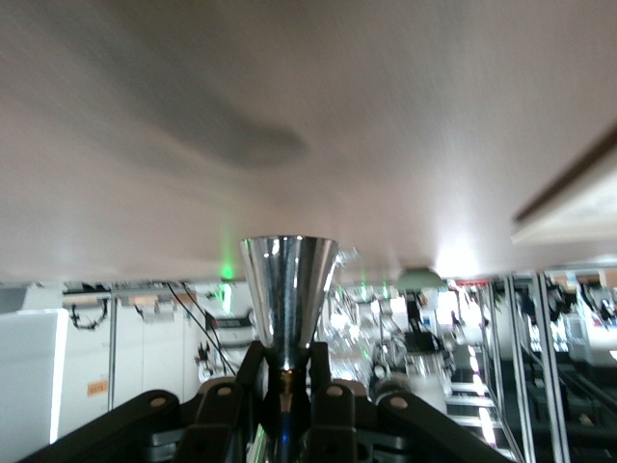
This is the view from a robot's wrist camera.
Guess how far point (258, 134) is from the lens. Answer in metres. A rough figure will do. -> 0.13 m
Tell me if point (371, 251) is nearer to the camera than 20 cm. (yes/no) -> No
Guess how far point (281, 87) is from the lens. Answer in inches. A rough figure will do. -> 4 in
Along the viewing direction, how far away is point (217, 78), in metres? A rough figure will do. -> 0.09 m
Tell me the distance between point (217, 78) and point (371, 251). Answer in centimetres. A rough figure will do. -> 42 cm
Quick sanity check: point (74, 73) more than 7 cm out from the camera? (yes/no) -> Yes
